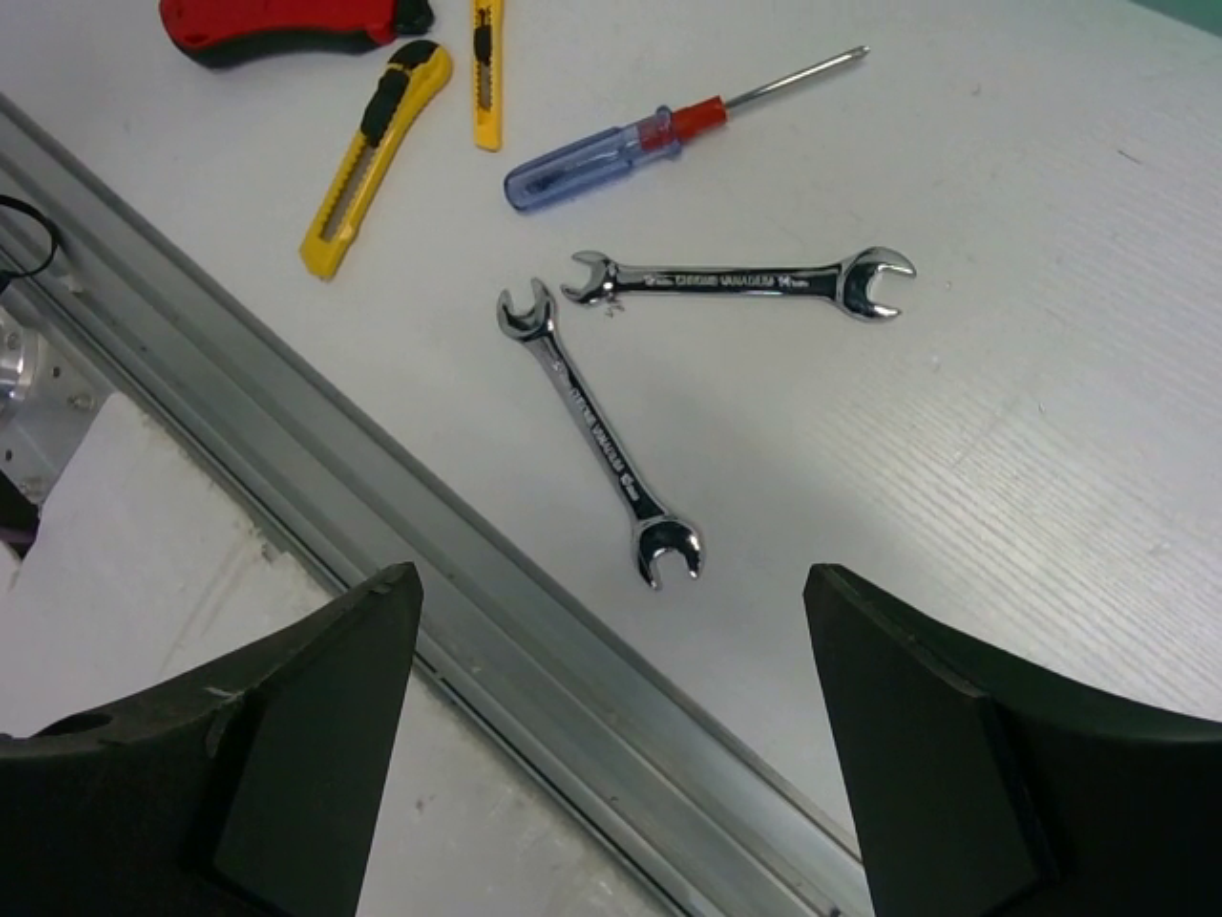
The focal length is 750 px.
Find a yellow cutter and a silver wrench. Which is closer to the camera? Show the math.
Yellow cutter: at (417, 71), depth: about 36.3 cm
Silver wrench: at (659, 533), depth: about 32.3 cm
Comparison: 32.3 < 36.3
Closer: silver wrench
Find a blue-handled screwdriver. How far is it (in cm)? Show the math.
Pixel: (604, 157)
Endpoints: (506, 197), (867, 50)
Apparent size = sqrt((867 - 506)^2 + (197 - 50)^2) = 390 px
Physical size: about 16.7 cm
Distance = focal length * physical size / apparent size = 750 * 16.7 / 390 = 32.1 cm
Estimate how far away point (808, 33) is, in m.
0.316
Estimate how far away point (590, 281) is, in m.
0.339
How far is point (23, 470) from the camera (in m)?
0.433
